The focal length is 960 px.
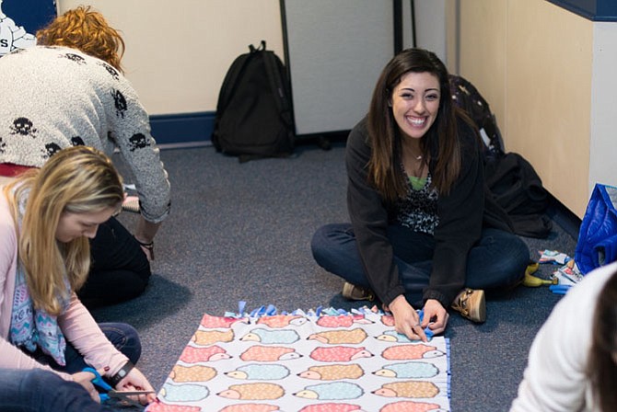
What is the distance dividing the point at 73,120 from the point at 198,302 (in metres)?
0.65

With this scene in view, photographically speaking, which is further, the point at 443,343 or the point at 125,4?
the point at 125,4

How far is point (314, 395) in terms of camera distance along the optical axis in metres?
2.16

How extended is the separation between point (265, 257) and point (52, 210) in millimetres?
1234

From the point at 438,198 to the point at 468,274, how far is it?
22 cm

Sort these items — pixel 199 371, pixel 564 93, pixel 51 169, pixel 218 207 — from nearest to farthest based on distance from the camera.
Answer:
pixel 51 169 → pixel 199 371 → pixel 564 93 → pixel 218 207

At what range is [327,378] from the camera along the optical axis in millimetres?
2234

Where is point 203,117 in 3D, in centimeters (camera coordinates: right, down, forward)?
(-48, -40, 438)

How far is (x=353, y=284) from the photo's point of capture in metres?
2.65

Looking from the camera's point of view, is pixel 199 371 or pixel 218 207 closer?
pixel 199 371

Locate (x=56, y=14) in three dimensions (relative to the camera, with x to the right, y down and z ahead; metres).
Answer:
(-1.04, -0.80, 3.99)

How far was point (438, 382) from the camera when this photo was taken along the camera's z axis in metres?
2.19

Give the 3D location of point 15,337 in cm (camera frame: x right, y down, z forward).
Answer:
(-62, 28, 202)

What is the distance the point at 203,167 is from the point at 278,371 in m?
1.91

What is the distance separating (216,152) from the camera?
4.29m

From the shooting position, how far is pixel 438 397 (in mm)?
2121

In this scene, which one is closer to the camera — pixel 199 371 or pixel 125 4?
pixel 199 371

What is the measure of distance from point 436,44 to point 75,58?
7.10 ft

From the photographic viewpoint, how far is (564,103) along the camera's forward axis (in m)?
2.95

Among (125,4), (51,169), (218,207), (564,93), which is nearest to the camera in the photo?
(51,169)

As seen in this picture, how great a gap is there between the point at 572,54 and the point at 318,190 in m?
1.19

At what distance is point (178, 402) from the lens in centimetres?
214

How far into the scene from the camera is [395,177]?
2.53 metres
